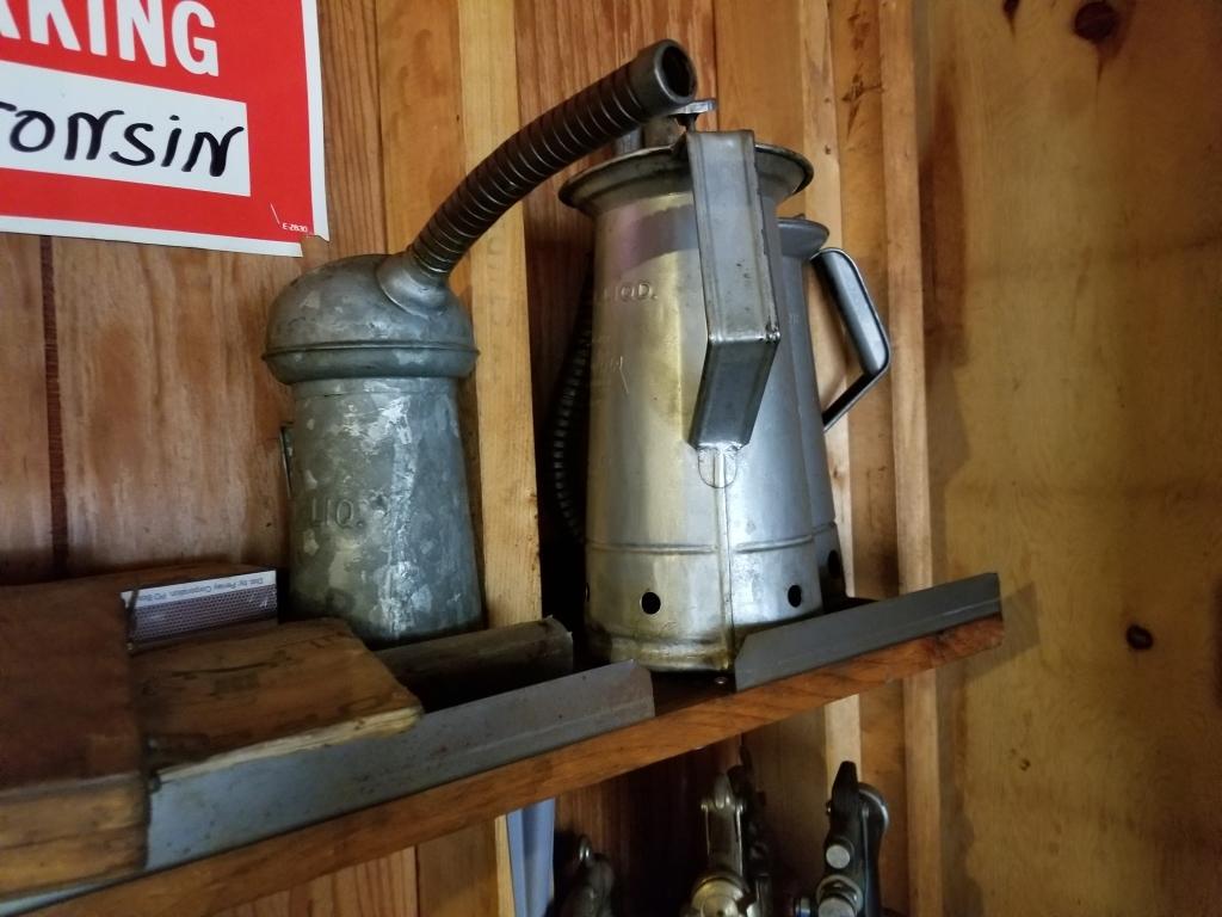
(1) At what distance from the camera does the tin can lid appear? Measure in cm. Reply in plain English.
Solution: The tin can lid has a depth from the camera of 45.6 cm.
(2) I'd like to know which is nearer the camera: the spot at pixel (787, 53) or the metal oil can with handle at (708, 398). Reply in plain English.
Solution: Measured from the camera, the closer of the spot at pixel (787, 53) and the metal oil can with handle at (708, 398) is the metal oil can with handle at (708, 398).
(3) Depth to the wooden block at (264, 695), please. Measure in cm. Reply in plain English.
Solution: Seen from the camera, the wooden block at (264, 695) lies at a depth of 37.8 cm.
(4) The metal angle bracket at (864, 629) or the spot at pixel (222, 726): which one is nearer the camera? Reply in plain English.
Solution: Between the metal angle bracket at (864, 629) and the spot at pixel (222, 726), the lens is nearest to the spot at pixel (222, 726).
